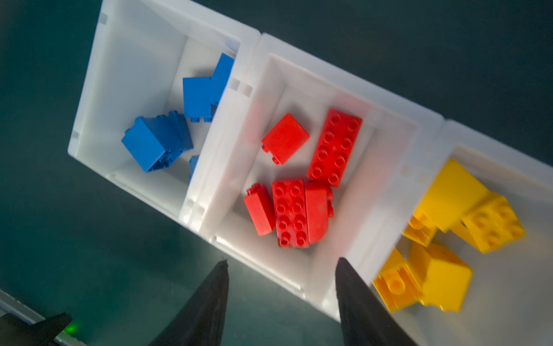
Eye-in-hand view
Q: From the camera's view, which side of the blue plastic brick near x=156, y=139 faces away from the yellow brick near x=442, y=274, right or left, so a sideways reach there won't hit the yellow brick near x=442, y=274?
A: Left.
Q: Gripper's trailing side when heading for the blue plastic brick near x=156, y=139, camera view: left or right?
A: Right.
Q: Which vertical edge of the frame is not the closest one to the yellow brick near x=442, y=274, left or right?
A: Left.
